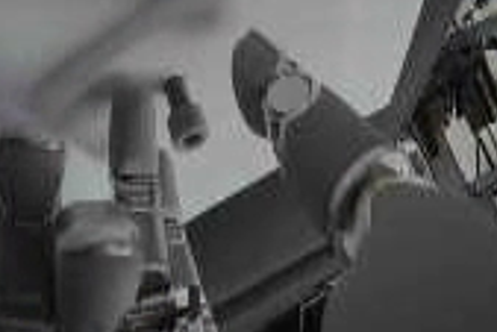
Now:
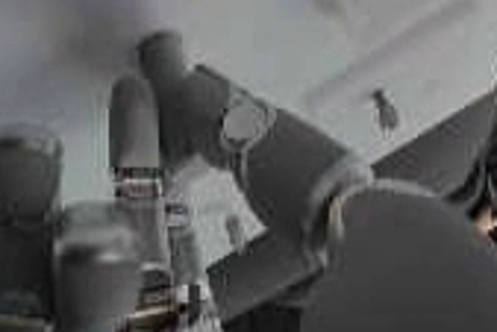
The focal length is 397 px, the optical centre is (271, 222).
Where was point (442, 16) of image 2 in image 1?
out of view
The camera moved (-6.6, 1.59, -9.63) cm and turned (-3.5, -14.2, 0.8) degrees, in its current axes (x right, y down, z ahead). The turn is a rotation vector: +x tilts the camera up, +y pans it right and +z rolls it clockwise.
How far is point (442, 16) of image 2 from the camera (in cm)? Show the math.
Same point in image 1: out of view, so can't triangulate
Estimated depth ≈ 19.5 cm
